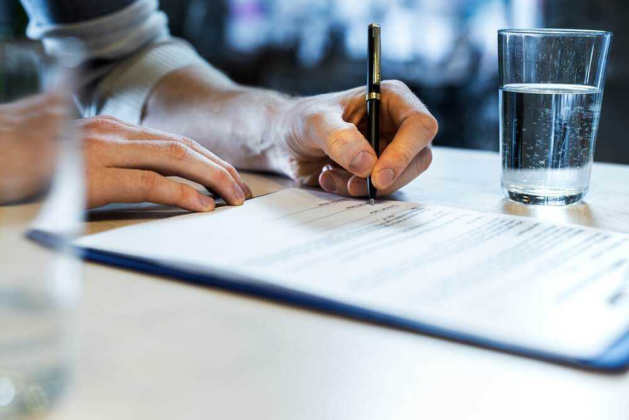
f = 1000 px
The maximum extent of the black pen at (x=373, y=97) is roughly 124 mm.
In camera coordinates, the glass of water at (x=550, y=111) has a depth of 666 mm.
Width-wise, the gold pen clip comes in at 4 mm.
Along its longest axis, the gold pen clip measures 42 mm.
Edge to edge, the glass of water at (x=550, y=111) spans 67 mm.
